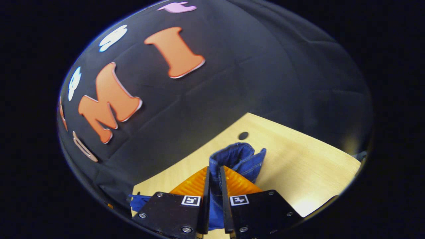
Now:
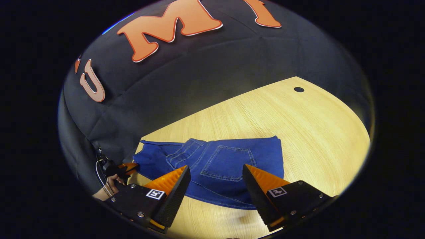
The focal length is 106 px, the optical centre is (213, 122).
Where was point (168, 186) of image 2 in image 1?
on the gripper
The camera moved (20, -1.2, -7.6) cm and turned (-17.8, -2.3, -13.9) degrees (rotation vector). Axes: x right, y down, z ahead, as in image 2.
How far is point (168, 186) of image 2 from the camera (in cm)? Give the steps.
In image 1: it moves with the camera, so can't triangulate
Depth ≈ 8.7 cm
